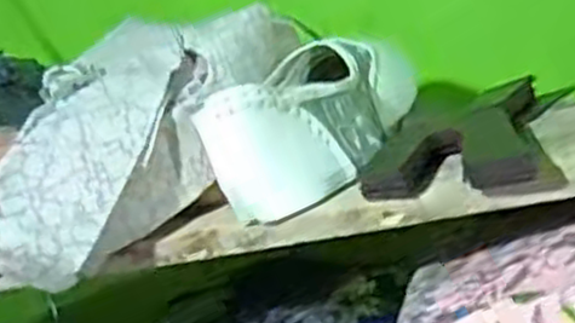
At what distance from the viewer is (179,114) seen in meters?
0.552

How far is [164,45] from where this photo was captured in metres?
0.618

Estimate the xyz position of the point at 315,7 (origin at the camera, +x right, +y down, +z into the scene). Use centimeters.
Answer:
(3.3, -18.4, 103.3)

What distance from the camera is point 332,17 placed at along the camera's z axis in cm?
103.2

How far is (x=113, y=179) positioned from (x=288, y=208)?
0.106 metres

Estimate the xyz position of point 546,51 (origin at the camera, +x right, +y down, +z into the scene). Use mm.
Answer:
(278, -118, 929)

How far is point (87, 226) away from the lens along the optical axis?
0.505 metres

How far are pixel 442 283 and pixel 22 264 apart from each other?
241 mm

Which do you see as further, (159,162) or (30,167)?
(159,162)

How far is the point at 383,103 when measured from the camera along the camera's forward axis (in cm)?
60.8

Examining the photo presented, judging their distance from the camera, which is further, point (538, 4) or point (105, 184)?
point (538, 4)

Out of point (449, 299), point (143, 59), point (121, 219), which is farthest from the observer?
point (143, 59)

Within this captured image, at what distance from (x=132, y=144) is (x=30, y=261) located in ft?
0.300

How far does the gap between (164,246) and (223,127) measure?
0.321ft

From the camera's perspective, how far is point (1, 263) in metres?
0.488

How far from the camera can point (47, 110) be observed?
52.6 centimetres

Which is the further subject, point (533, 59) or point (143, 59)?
point (533, 59)

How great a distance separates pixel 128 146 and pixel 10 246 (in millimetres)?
90

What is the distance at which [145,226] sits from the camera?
54.8 cm

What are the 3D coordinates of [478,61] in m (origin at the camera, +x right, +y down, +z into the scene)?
(0.215, -0.113, 0.974)

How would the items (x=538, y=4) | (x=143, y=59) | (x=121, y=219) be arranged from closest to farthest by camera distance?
(x=121, y=219)
(x=143, y=59)
(x=538, y=4)

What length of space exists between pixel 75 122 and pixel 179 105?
6.9cm

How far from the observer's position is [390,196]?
1.552 ft
